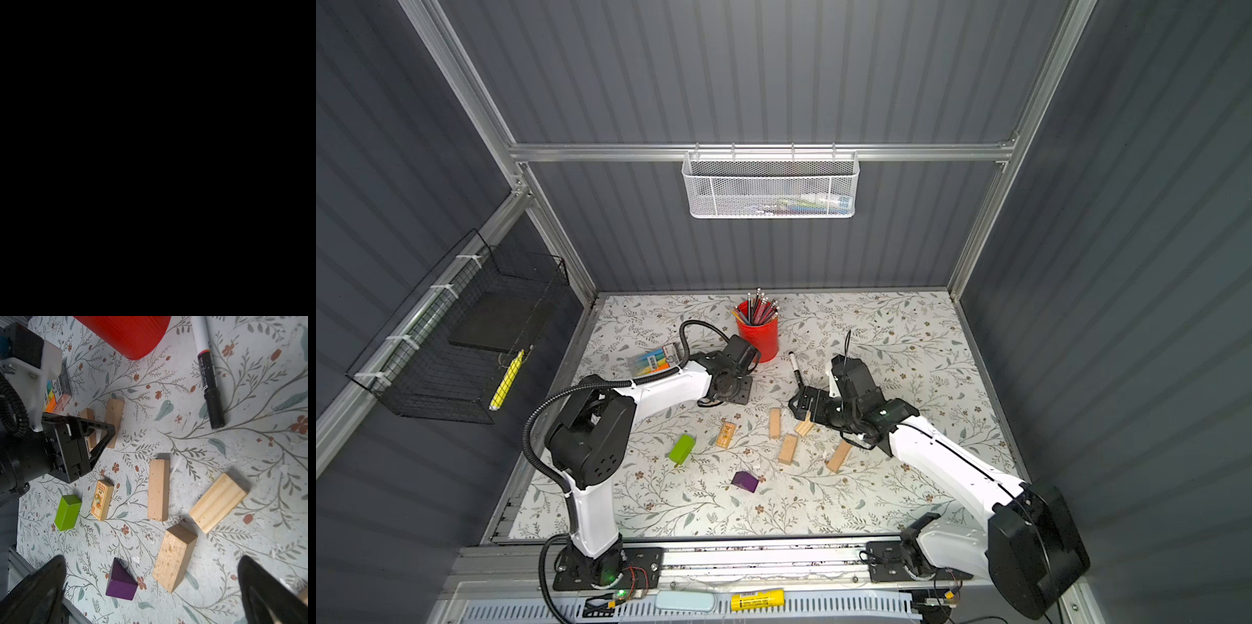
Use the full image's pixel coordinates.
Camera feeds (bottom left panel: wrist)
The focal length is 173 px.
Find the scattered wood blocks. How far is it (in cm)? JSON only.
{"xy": [158, 490], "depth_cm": 22.4}
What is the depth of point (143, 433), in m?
0.26
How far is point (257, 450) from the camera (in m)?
0.17
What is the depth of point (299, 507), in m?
0.15
